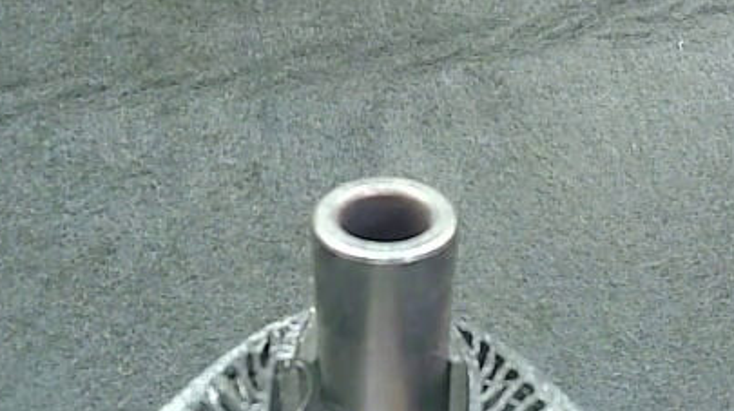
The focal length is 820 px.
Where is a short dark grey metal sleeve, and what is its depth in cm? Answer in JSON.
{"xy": [385, 232], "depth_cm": 11.0}
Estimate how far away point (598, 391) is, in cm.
21.3
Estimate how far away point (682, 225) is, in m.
0.236
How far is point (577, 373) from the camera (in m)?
0.214
